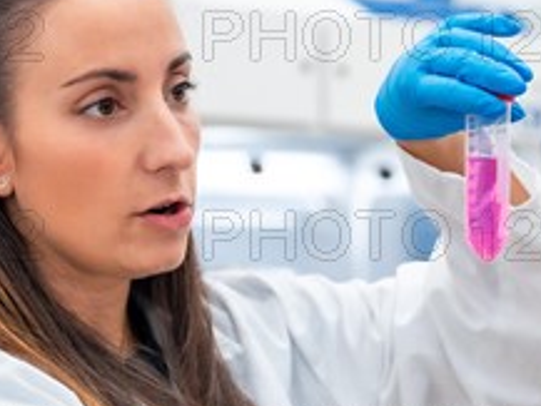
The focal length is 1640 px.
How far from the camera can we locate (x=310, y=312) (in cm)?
147

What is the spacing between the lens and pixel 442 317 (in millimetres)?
1435

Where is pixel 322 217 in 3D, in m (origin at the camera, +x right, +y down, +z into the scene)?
(0.09, 0.03, 2.86)

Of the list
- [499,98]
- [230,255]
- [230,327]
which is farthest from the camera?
[230,255]

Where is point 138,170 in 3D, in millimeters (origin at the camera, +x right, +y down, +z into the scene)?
(-97, -24, 1239)

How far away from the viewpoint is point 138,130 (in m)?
1.24

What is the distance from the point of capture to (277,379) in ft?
4.64

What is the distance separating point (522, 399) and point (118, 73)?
47 cm

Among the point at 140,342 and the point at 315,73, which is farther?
the point at 315,73

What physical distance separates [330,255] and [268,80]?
0.34m

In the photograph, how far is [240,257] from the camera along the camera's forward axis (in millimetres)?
2753

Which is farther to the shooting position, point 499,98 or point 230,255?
point 230,255

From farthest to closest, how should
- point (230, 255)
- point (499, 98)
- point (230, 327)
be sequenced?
1. point (230, 255)
2. point (230, 327)
3. point (499, 98)

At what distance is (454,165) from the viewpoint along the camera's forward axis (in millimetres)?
1389

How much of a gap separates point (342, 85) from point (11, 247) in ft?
5.06

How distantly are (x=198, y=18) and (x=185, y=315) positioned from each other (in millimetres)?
1321

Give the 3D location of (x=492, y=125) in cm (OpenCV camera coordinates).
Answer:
(16, -6, 121)

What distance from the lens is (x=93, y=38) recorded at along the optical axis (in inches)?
48.5

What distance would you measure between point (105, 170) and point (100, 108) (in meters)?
0.05

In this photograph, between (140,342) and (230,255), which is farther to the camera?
(230,255)

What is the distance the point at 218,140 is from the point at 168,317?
1.39 metres

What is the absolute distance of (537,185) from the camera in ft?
4.60

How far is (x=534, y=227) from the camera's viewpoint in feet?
4.53
